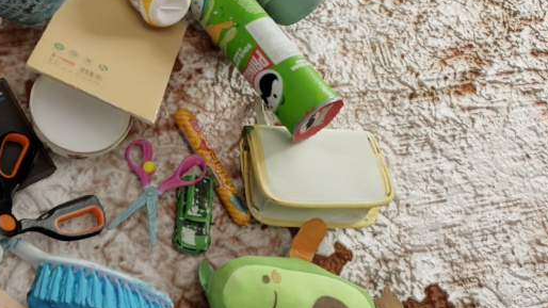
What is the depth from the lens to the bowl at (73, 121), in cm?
107.6
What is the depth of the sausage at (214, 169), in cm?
112.2
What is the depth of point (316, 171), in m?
1.114
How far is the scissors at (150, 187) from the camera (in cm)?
108.2
